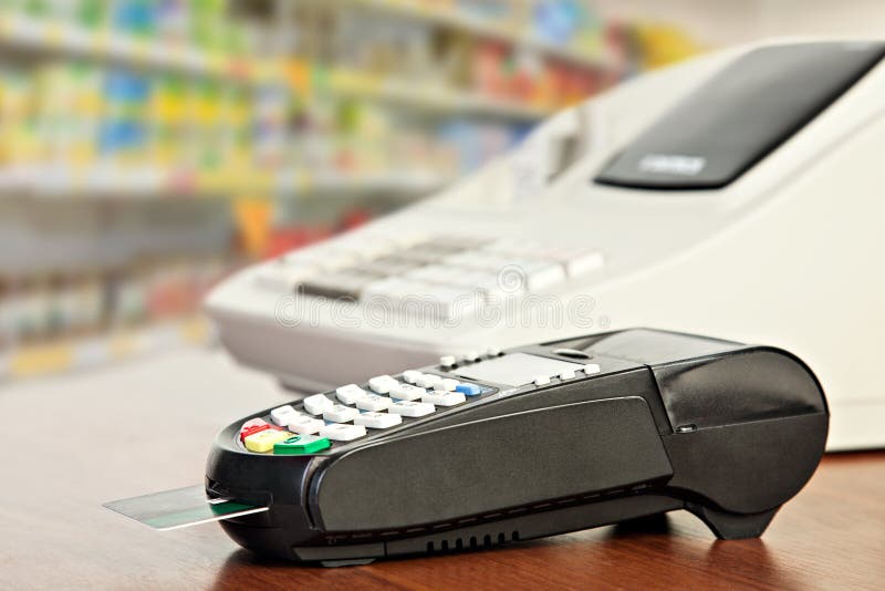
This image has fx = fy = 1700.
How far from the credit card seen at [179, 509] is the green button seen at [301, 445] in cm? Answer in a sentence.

The straight-line distance between the green button seen at [301, 445] and the credit card seen at [179, 509] is 4.2 cm.

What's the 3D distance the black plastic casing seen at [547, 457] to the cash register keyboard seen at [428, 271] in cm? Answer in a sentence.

The 3D distance between the black plastic casing seen at [547, 457] and the cash register keyboard seen at [428, 271] comes to 23.6 cm.

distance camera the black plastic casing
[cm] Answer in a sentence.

From the viewpoint of this photo, the black plastic casing is 52.7 cm away.

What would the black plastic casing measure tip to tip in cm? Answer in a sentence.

End to end, the black plastic casing spans about 19.1 cm.

